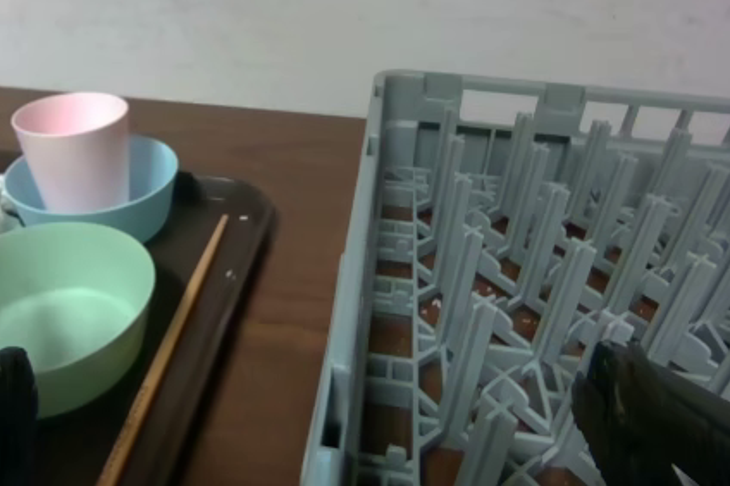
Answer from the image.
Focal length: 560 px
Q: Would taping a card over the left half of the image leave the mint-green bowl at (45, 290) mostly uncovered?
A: No
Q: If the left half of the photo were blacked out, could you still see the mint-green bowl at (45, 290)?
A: No
